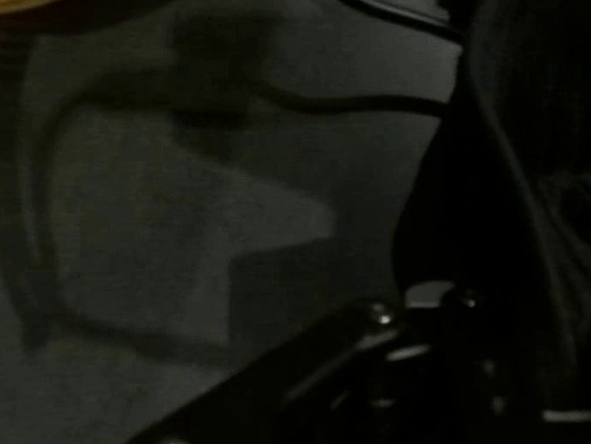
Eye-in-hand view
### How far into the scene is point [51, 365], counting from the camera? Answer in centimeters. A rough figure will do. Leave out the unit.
21

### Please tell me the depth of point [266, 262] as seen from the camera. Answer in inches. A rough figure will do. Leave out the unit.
8

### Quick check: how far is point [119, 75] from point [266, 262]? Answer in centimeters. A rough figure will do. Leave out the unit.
8

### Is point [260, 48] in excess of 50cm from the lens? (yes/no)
No

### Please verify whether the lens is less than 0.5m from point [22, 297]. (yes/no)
Yes

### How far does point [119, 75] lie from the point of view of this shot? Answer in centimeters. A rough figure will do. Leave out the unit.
22

